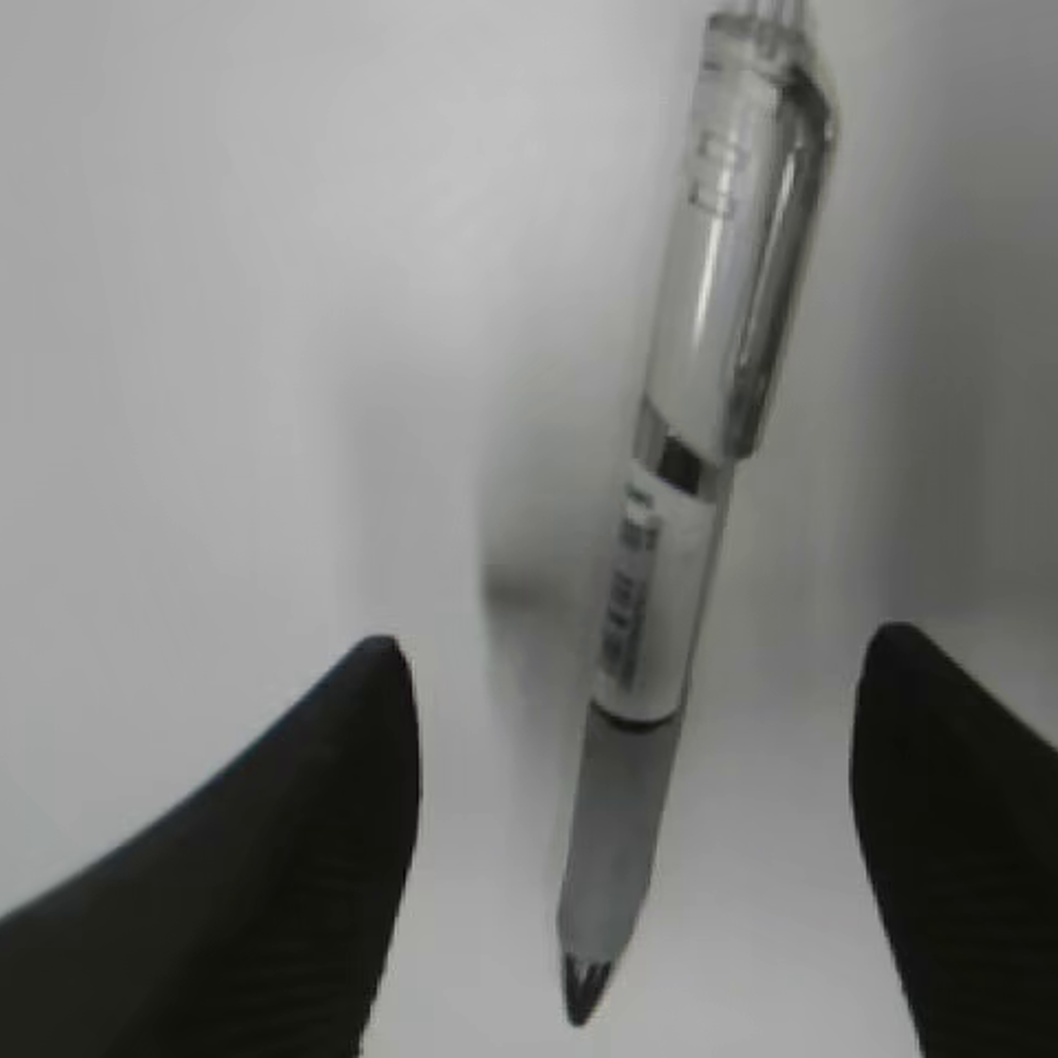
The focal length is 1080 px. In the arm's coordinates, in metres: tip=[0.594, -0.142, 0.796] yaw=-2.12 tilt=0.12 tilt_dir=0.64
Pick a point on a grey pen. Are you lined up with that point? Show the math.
Grey pen: at (761, 120)
Going straight down, the gripper lands at: (648, 662)
Offset right in the picture ≈ 0.011 m
Offset up in the picture ≈ 0.062 m
Picture right, in the arm's axes = (cos(yaw), sin(yaw)) = (cos(-2.12), sin(-2.12)) = (-0.522, -0.853)
Picture up, in the arm's axes = (-sin(yaw), cos(yaw)) = (0.853, -0.522)
Move = offset right · picture right + offset up · picture up = 0.011 · (-0.522, -0.853) + 0.062 · (0.853, -0.522) = (0.047, -0.042) m
Target = tip + move = (0.594, -0.142) + (0.047, -0.042) = (0.641, -0.184) m
Distance to move = √(0.047² + (-0.042)²) = 0.063 m
Lined up (within 0.02 m)? 0.063 ≥ 0.02, so no
